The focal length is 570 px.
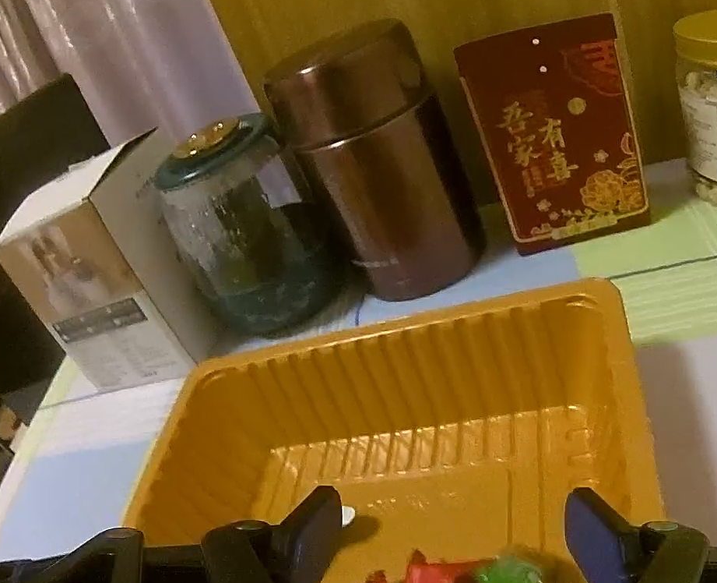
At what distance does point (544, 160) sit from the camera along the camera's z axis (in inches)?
15.00

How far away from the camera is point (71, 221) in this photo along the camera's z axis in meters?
0.408

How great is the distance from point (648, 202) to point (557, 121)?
3.83 inches

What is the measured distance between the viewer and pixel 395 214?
1.366 ft

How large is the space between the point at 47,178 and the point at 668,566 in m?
0.866

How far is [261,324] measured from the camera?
1.547 ft

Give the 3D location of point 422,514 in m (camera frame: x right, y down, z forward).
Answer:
(0.032, 0.119, 0.294)

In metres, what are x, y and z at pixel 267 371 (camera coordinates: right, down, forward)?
(-0.057, 0.048, 0.356)

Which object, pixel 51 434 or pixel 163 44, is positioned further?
pixel 163 44

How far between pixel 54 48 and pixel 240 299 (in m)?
1.261

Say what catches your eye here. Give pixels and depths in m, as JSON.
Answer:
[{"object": "tray", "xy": [423, 319], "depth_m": 0.315}, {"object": "thermos", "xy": [377, 163], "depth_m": 0.395}]

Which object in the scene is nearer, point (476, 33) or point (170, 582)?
point (170, 582)

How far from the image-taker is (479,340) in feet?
1.000

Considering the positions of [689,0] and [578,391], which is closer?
[578,391]

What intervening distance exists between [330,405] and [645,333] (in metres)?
0.200

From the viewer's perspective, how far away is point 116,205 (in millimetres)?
426

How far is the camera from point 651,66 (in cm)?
41.2

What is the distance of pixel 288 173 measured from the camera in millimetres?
440
